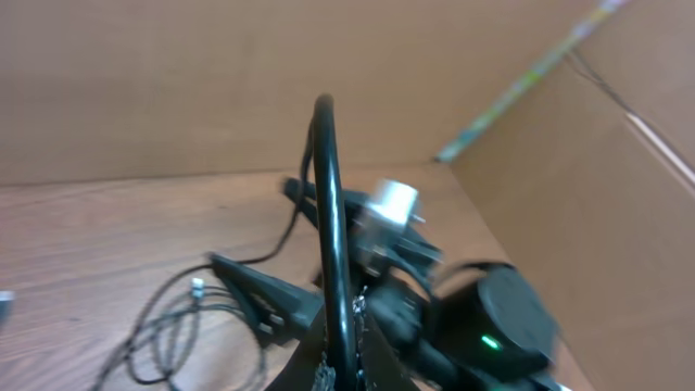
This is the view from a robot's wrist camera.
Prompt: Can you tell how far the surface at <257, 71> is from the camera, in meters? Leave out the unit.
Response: 0.543

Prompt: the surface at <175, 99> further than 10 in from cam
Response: yes

